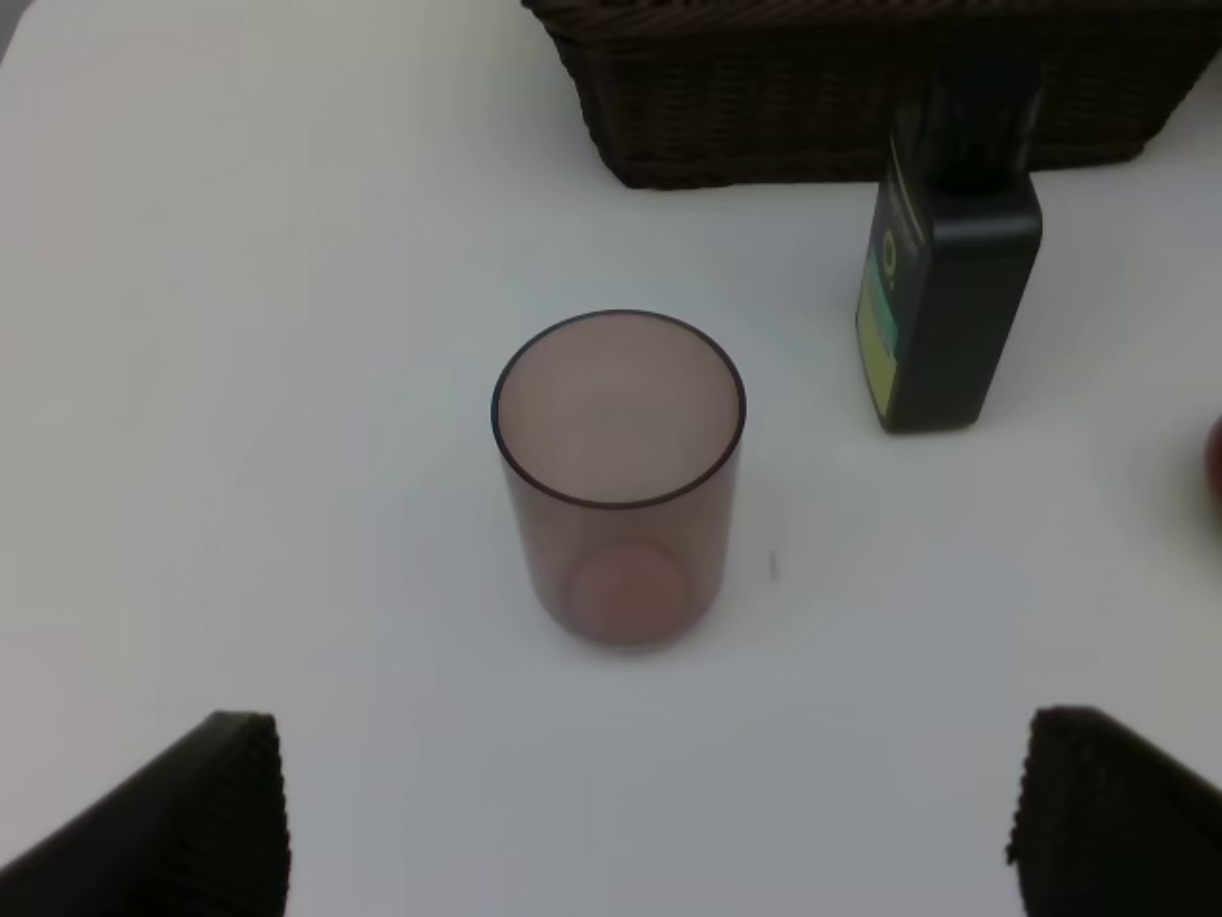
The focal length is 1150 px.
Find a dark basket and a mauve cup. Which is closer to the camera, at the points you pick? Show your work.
Dark basket: pixel (701, 94), depth ≈ 47.4 cm
Mauve cup: pixel (621, 405), depth ≈ 36.2 cm
Depths: 36.2 < 47.4
Closer: mauve cup
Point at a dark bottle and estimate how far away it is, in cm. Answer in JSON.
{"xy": [957, 230], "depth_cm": 35.6}
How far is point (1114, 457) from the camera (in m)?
0.439
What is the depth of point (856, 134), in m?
0.500
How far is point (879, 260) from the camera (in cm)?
41.4
